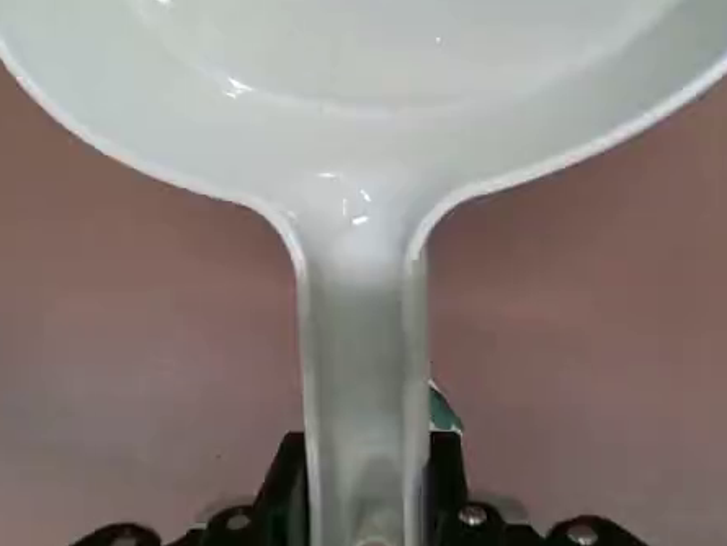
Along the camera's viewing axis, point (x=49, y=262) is 49.8 centimetres out.
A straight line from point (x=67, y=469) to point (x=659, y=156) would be 54.1 centimetres long.
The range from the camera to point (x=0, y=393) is 57.2 centimetres.
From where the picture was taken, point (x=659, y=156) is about 33.0 centimetres away.
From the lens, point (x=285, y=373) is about 46.6 centimetres away.
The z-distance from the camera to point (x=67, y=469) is 58.1 centimetres.
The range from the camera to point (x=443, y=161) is 16.6 centimetres.
